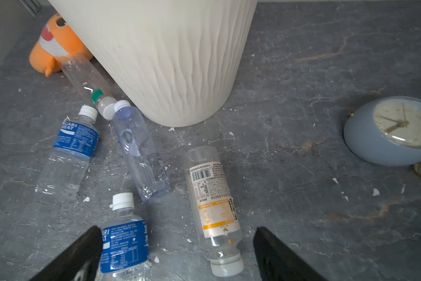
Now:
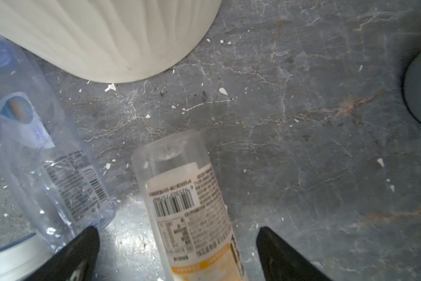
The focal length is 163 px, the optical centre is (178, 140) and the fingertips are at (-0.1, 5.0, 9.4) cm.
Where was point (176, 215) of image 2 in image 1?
[202, 179]
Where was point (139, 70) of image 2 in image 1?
[188, 121]
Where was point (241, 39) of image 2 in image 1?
[241, 109]
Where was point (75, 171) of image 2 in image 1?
[157, 160]
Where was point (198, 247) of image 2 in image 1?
[212, 195]
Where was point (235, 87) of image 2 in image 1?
[238, 132]
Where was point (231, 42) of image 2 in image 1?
[236, 110]
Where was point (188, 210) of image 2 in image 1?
[208, 177]
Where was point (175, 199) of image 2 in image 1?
[202, 172]
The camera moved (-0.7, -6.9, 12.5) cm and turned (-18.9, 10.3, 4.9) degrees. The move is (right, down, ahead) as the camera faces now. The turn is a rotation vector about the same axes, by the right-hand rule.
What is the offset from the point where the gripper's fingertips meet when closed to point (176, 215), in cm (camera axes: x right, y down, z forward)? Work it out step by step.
Match in image 1: (202, 179)
Lens distortion: small
Without the rotation = (202, 179) rotated by (18.9, -10.3, -4.9) degrees = (173, 123)
Parallax in y = 123 - 215 = -92 px
Pixels from centre = 123 - 140 = -17 px
Depth = (focal length × move down - pixels from centre × move ahead) / parallax = (163 × (-6.9) - (-17) × 12.5) / (-92) = (-1124.7 - (-212.5)) / (-92) = -912.2 / (-92) = 9.9 cm
Right of the camera ≈ -0.1 cm
Down from the camera ≈ 4.3 cm
Offset = (right, down, depth) - fingertips = (-0.1, 4.3, 9.9) - (-0.1, 5.0, 9.4) = (0.0, -0.7, 0.5) cm
Is that point where the fingertips would close? maybe
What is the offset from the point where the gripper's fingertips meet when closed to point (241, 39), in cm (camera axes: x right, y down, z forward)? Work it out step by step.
Match in image 1: (241, 109)
Lens distortion: small
Without the rotation = (241, 109) rotated by (18.9, -10.3, -4.9) degrees = (209, 46)
Parallax in x = 209 - 241 = -32 px
Pixels from centre = 209 - 178 = 31 px
Depth = (focal length × move right - pixels from centre × move ahead) / parallax = (163 × (-0.7) - 31 × 12.5) / (-32) = (-114.1 - 387.5) / (-32) = -501.6 / (-32) = 15.7 cm
Right of the camera ≈ 6.0 cm
Down from the camera ≈ -9.0 cm
Offset = (right, down, depth) - fingertips = (6.0, -9.0, 15.7) - (-0.1, 5.0, 9.4) = (6.1, -14.0, 6.3) cm
Is that point where the fingertips would close? no
